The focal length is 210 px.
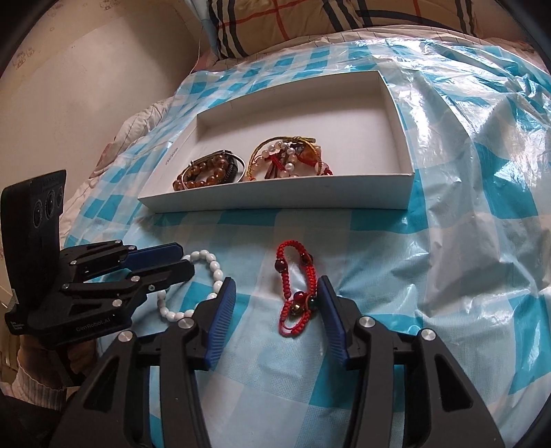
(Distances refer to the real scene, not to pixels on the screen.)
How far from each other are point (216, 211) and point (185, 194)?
3.5 cm

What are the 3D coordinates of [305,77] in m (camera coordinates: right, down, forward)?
(0.054, -0.294, 0.324)

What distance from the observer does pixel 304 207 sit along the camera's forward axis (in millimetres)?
159

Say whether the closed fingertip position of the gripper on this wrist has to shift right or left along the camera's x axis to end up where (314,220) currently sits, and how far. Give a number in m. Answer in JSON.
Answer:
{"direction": "right", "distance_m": 0.026}

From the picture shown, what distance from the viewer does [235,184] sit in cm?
15.6

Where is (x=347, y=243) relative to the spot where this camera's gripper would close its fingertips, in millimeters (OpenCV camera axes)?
(45, -29, 3)

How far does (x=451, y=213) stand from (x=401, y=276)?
0.180 feet

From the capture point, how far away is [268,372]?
0.092 m

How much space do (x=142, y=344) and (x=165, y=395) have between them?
33mm

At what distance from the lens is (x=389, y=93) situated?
0.483ft

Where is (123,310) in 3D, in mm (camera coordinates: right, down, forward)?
(-91, 47, 95)

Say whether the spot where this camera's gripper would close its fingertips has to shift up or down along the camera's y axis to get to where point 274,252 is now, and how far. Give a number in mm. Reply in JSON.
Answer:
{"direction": "up", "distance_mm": 22}

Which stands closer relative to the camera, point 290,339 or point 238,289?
point 290,339

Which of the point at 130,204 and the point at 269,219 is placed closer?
the point at 269,219

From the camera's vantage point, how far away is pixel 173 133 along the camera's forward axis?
374 mm

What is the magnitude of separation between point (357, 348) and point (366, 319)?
1.5 cm

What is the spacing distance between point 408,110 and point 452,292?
0.621ft

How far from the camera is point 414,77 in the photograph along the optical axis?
18.0cm

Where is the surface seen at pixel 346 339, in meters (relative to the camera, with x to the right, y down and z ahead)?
(0.026, 0.041, 0.070)

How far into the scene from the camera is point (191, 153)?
0.301 metres

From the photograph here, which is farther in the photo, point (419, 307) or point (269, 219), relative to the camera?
point (269, 219)

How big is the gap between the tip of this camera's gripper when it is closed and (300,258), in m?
0.025

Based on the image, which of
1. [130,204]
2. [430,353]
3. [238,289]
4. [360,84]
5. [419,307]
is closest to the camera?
[430,353]

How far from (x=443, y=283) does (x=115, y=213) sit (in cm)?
44.4

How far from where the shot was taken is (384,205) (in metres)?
0.131

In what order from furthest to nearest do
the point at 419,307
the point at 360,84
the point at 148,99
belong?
the point at 148,99 → the point at 360,84 → the point at 419,307

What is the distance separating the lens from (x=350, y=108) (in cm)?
20.7
